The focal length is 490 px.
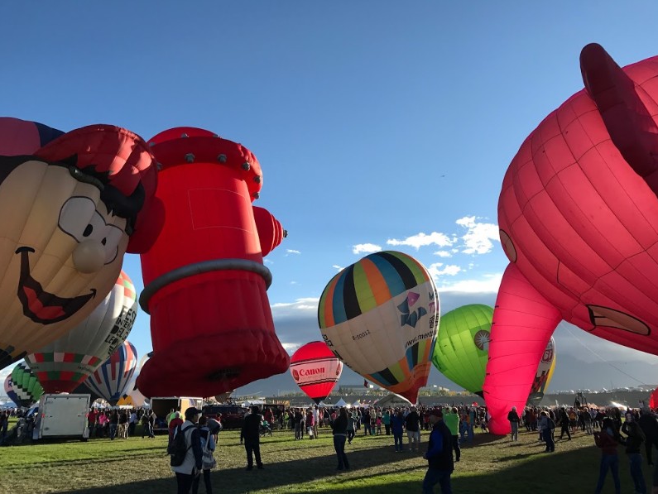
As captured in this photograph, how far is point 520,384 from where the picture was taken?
1395 cm

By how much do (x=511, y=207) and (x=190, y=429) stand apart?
8.17 metres

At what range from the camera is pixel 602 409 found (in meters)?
35.1

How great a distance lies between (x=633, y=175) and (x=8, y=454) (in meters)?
17.0

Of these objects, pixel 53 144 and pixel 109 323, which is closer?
pixel 53 144

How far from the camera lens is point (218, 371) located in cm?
921

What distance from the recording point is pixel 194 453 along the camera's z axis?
584 centimetres

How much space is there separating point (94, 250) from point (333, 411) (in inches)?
1051

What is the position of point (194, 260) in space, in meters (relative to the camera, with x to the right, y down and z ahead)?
(-2.66, 0.26, 9.60)

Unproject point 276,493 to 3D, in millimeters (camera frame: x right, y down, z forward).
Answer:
(-809, 3826, 7558)

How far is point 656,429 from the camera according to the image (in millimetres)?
11005

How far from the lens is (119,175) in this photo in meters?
8.17

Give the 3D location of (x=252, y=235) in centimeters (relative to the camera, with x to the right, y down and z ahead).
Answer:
(-167, -25, 1054)

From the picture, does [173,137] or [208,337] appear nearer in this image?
[208,337]

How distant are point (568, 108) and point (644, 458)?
1067 cm

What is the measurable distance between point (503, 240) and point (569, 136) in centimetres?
311

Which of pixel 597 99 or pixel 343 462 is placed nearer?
pixel 597 99

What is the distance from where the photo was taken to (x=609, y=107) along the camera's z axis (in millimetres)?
8018

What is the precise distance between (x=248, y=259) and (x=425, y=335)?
47.7 feet

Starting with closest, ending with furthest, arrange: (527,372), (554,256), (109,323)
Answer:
(554,256) → (527,372) → (109,323)

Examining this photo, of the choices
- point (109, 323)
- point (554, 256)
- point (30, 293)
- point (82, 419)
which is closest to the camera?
point (30, 293)

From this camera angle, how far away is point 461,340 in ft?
94.8

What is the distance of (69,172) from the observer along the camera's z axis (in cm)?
778
